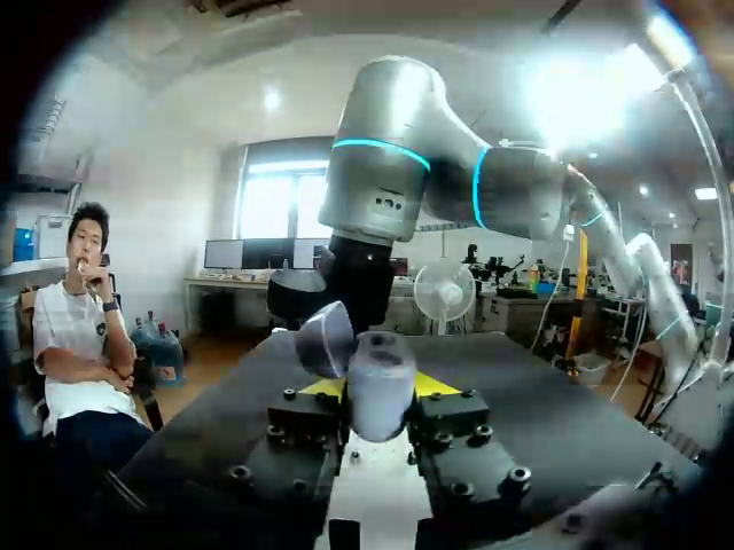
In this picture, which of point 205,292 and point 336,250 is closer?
point 336,250

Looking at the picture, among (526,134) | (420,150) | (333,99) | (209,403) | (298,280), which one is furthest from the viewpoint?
(526,134)

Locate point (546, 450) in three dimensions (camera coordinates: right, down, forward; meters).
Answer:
(0.205, 0.207, 0.182)

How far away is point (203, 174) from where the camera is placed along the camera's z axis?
218.5 centimetres

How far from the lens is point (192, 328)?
2196 mm

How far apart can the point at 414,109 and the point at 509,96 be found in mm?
2565

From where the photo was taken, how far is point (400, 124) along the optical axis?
17.1cm

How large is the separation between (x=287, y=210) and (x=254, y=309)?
1331 mm

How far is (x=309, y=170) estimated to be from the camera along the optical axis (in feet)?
9.10

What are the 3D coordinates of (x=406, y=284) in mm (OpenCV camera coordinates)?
(265, 41, 2213)

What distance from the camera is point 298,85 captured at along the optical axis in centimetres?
162.4

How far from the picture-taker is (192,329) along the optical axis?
2.19 metres

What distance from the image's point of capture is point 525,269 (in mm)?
2524

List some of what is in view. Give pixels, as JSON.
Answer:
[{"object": "open earbud case", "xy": [379, 395]}]

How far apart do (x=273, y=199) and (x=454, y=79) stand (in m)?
2.53

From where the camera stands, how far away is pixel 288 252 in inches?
96.33

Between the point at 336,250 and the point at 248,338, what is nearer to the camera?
the point at 336,250

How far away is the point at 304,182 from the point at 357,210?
301.9 cm
